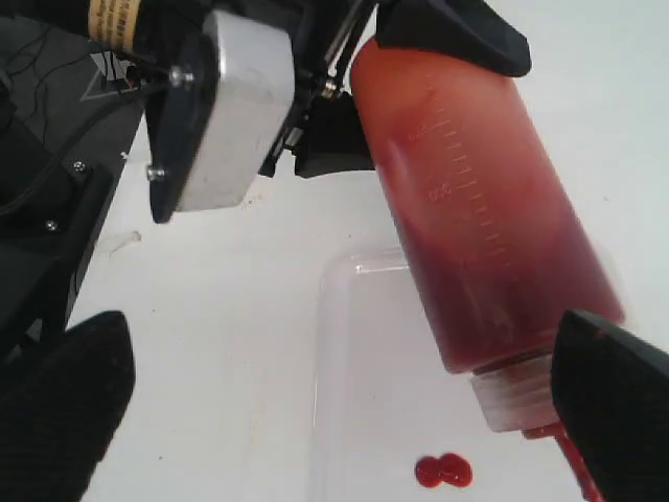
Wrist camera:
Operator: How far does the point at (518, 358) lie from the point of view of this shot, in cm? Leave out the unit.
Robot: 13.5
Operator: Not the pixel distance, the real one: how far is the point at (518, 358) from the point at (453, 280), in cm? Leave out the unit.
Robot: 2.7
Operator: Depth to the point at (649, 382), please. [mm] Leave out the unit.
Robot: 88
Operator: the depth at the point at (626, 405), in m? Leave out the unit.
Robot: 0.094
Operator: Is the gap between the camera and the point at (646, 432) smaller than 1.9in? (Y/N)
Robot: N
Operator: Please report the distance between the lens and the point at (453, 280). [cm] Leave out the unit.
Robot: 14.9
